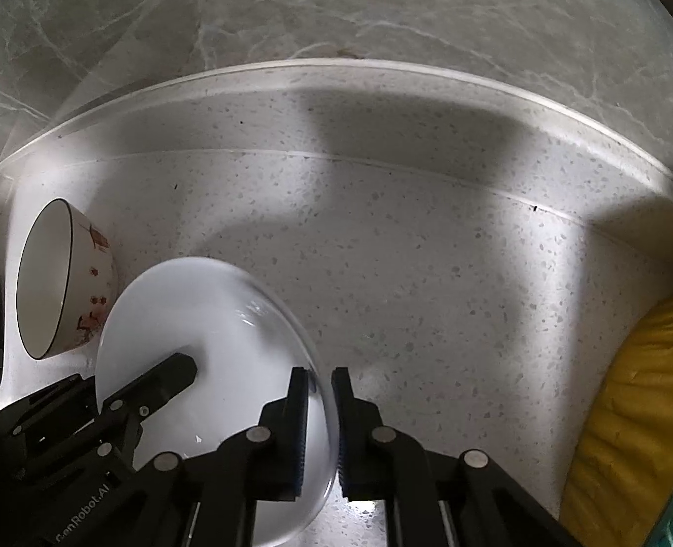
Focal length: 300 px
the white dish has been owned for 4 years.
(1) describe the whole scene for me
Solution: a pale speckled surface with a curved raised edge fills most of the view, with grey veined stone beyond it. on the left there's a white cup with a reddish pattern next to a shiny white dish, and black gripper jaws reach in from the bottom. something wrinkled and mustard yellow sits at the right edge, with a bit of teal in the corner below it.
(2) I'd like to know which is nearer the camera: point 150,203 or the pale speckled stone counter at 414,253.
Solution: the pale speckled stone counter at 414,253
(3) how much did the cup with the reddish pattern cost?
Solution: can't tell from the photo
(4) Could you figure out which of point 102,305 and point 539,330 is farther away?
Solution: point 102,305
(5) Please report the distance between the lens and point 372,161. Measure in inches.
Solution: approx. 5.7 in
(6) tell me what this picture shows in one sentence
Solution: a black robot gripper has its jaws at the rim of a white dish on a pale speckled surface, with a patterned cup beside it.
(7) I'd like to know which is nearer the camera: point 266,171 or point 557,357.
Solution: point 557,357
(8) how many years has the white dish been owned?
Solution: it's been owned for 4 years.
